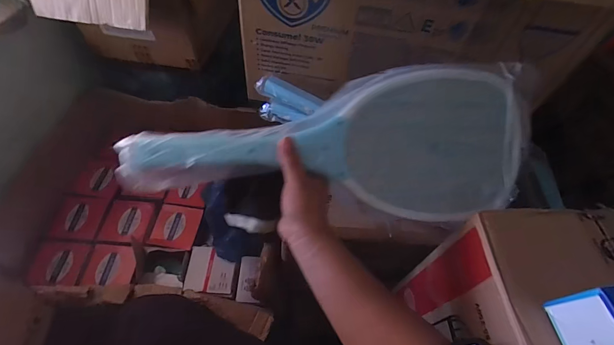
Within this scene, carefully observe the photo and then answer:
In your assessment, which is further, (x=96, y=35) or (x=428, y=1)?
(x=96, y=35)

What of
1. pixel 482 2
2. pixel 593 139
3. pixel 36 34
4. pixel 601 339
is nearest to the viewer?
pixel 601 339

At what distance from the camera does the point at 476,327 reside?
16.07 inches

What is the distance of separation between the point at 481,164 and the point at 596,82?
873 millimetres

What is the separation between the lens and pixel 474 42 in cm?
55.3

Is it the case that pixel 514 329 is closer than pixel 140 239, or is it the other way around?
pixel 514 329

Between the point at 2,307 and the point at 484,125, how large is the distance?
0.62m

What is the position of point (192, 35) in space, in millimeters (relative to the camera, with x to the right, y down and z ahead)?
(-261, -311, 722)

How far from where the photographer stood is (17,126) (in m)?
0.77

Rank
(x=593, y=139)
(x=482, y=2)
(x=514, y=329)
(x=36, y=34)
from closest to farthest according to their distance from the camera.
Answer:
(x=514, y=329)
(x=482, y=2)
(x=36, y=34)
(x=593, y=139)

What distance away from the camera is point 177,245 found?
2.719ft

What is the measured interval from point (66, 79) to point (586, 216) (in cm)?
115.7

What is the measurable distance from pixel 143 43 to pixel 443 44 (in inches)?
26.44

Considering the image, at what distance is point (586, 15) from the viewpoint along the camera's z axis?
490 millimetres

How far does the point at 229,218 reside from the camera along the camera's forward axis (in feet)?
1.51

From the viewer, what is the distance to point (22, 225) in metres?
0.82

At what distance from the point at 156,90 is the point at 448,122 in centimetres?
83.6

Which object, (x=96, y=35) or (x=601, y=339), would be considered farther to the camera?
(x=96, y=35)

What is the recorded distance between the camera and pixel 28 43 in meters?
0.73

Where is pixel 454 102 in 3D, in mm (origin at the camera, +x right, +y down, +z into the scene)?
(199, -95, 430)

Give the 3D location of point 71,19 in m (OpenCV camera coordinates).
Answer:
(-0.466, -0.303, 0.628)

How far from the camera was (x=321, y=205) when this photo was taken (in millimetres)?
408

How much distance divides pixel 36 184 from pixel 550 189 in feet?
4.26
